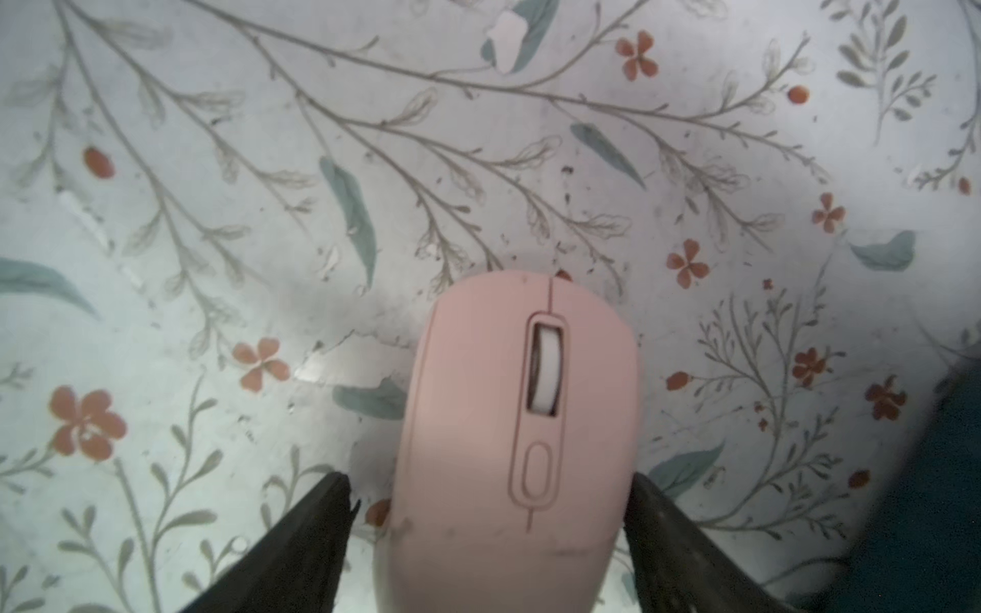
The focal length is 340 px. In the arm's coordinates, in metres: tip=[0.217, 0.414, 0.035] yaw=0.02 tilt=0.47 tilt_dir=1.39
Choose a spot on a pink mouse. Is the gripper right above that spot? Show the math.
Pink mouse: pixel (519, 448)
Going straight down, the gripper lands at: (488, 497)
Error right in the picture: about 0.003 m
Error up in the picture: about 0.022 m
Picture right, in the arm's axes = (cos(yaw), sin(yaw)) = (cos(0.02), sin(0.02)) = (1.000, 0.020)
Picture up, in the arm's axes = (-sin(yaw), cos(yaw)) = (-0.020, 1.000)
Move = error right * picture right + error up * picture up = 0.003 * (1.000, 0.020) + 0.022 * (-0.020, 1.000) = (0.003, 0.022) m
Goal = tip + move = (0.217, 0.414) + (0.003, 0.022) = (0.220, 0.436) m
Distance to move = sqrt(0.003^2 + 0.022^2) = 0.022 m
Lined up (within 0.02 m)? 0.022 >= 0.02, so no
